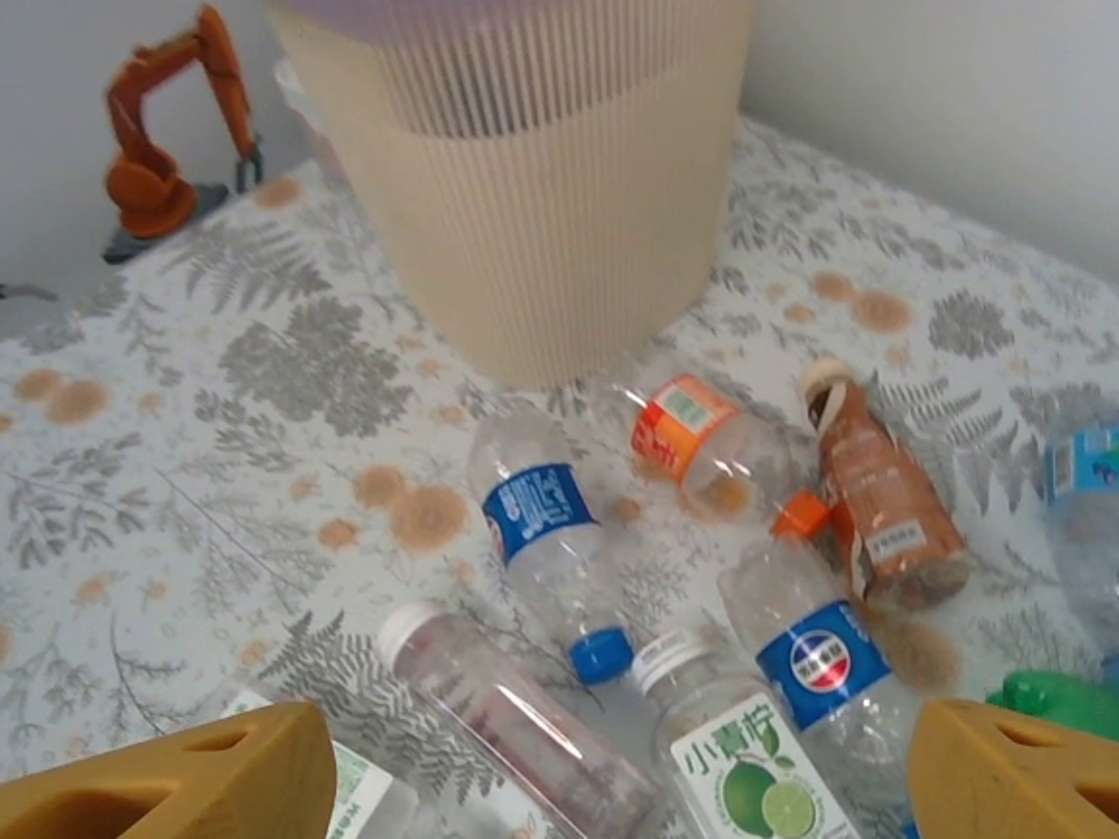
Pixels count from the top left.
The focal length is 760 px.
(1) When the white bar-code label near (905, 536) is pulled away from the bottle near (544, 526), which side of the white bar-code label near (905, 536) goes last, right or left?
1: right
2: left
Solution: 2
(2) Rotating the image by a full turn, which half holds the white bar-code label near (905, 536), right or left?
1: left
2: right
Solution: 2
